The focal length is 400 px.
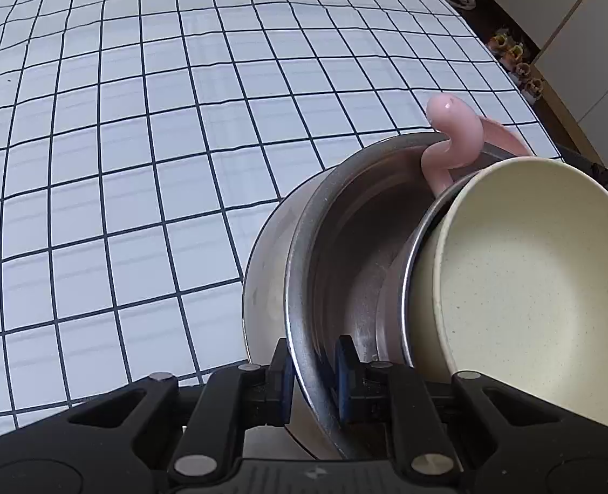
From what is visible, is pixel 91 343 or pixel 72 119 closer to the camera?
pixel 91 343

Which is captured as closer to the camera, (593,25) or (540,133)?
(540,133)

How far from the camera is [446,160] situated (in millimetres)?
158

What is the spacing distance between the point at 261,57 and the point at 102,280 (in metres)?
0.190

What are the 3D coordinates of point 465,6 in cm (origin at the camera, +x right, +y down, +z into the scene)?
(92.8, -140.0, 189.9)

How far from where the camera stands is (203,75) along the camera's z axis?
0.249 m

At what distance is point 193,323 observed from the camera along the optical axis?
17.8 cm

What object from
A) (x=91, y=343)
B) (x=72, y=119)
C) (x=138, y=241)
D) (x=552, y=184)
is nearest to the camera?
(x=552, y=184)

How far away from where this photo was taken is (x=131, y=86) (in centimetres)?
23.3

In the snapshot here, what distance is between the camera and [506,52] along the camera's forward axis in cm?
166.0

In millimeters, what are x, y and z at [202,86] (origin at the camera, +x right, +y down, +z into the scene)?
(-67, -106, 245)

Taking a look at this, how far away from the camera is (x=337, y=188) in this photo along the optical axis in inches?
6.08

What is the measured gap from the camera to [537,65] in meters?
1.643

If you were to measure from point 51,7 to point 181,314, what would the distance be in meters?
0.305

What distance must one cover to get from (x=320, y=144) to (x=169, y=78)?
11.2cm

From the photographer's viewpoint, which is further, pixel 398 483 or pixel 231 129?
pixel 231 129

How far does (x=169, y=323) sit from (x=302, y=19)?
26.8 centimetres

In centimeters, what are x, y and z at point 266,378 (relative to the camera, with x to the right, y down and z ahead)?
(-1.0, 3.6, 10.5)

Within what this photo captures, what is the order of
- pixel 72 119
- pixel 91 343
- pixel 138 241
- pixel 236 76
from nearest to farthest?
1. pixel 91 343
2. pixel 138 241
3. pixel 72 119
4. pixel 236 76

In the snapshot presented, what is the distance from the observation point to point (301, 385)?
118mm

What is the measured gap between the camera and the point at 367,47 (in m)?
0.304

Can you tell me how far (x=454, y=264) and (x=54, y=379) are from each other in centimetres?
18.1

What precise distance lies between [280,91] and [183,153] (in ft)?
0.270
